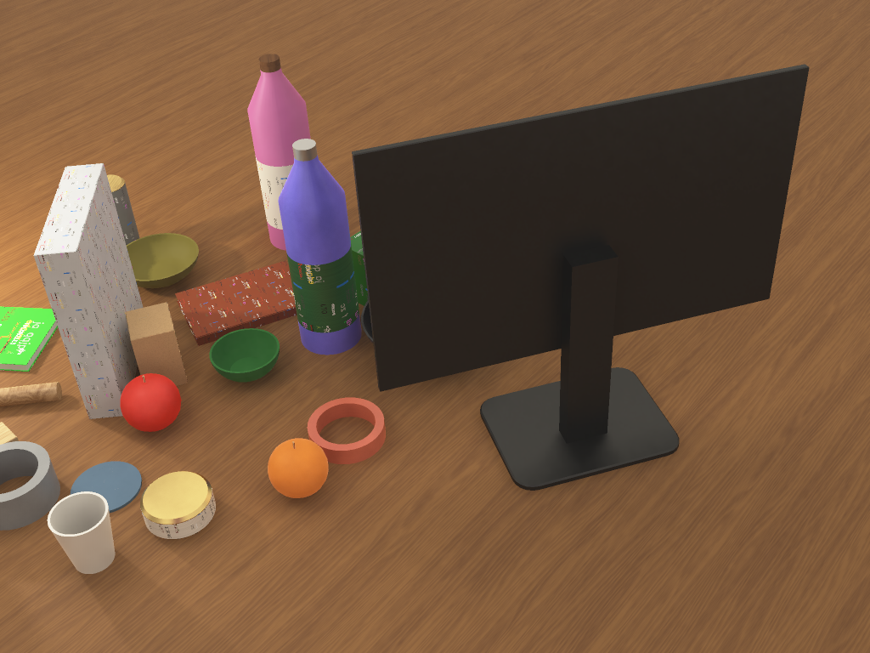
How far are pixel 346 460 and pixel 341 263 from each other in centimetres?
27.0

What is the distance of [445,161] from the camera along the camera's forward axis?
1.09 m

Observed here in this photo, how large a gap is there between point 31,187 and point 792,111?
4.436 feet

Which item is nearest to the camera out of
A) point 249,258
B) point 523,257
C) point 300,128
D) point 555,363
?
point 523,257

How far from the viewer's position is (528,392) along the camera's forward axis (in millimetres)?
1437

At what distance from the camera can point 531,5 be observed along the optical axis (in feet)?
8.15

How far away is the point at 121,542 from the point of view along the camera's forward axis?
50.52 inches

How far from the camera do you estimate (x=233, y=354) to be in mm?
1531

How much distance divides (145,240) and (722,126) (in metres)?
0.96

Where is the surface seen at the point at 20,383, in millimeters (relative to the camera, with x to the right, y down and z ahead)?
(-581, 79, 1523)

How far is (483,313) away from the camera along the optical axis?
4.030 ft

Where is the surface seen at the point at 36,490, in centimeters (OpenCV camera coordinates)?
(-47.6, 19.6, 129.9)

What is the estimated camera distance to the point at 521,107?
2.10 meters

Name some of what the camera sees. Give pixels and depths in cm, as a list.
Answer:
- monitor (575, 253): 121.1 cm
- bottle (319, 254): 143.1 cm

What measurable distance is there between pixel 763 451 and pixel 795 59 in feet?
3.75

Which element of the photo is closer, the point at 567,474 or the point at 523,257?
the point at 523,257

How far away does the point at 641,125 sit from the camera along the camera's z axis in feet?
3.74

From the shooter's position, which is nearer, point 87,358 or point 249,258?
point 87,358
